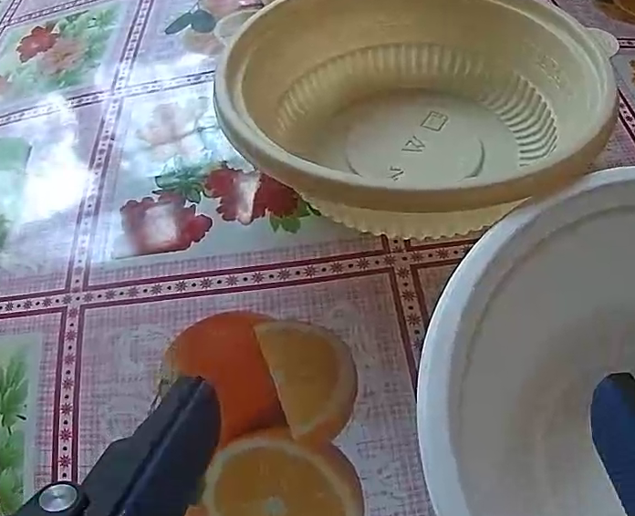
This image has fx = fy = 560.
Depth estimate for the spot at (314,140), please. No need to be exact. 23 centimeters
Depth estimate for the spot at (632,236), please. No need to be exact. 15 centimeters
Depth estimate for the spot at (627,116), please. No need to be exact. 23 centimeters
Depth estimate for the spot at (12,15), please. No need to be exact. 35 centimeters
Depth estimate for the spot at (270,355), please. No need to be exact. 18 centimeters
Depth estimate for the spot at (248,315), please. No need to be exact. 19 centimeters
